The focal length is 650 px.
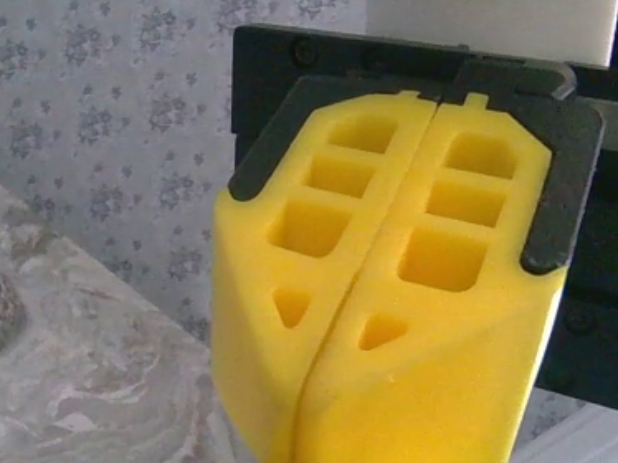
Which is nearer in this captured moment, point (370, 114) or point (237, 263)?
point (237, 263)

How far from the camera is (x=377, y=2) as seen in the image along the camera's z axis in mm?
142

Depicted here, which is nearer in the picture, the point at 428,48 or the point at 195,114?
the point at 428,48

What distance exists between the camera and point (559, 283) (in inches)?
3.27

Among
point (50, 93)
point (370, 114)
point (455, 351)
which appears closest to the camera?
point (455, 351)

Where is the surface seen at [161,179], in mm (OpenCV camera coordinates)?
(-169, -59, 745)

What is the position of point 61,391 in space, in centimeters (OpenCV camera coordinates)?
(-20.2, 13.0, 51.0)

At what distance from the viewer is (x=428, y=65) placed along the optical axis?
13.0cm

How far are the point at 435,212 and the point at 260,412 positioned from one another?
1.59 inches

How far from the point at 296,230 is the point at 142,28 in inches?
26.39

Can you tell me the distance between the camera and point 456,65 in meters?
0.13

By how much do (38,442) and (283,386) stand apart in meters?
0.45

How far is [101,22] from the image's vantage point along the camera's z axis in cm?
70.9

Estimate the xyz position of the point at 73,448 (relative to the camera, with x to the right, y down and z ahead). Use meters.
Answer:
(-0.179, 0.164, 0.470)

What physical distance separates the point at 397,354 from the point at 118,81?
0.71 metres

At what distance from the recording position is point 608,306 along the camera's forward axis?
135 mm

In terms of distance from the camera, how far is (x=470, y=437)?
0.09 m

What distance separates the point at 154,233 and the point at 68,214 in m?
0.11

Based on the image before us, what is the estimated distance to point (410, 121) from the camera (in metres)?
0.11

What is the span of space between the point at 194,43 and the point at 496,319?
2.216 ft

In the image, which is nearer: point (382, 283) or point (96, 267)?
point (382, 283)

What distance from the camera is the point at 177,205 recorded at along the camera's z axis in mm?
751

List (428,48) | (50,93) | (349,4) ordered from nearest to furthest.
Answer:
(428,48), (349,4), (50,93)
